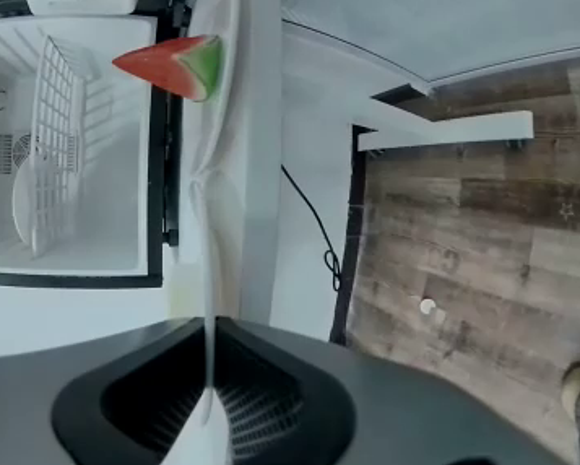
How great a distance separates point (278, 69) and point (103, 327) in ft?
2.713

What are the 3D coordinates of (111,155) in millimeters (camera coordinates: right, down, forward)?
(-362, -156, 398)

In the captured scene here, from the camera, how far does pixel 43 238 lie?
0.845 ft

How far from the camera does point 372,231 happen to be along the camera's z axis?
0.980 metres

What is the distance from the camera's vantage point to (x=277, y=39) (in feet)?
0.353

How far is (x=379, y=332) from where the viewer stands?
96.2 cm

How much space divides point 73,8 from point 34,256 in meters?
0.344

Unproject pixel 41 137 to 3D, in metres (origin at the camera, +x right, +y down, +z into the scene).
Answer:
(-0.366, -0.138, 0.227)

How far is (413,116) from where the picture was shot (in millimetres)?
585

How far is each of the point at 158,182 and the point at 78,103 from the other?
0.321 m

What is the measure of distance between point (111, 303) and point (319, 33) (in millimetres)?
898

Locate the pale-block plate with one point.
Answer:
(229, 112)

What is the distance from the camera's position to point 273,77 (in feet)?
0.365

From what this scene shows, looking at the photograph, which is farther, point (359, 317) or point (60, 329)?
point (359, 317)

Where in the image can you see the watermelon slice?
(176,62)

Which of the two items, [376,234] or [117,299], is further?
[376,234]

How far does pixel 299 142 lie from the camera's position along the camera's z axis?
809 millimetres

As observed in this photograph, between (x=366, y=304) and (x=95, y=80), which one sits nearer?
(x=95, y=80)

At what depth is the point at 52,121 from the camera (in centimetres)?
25.6
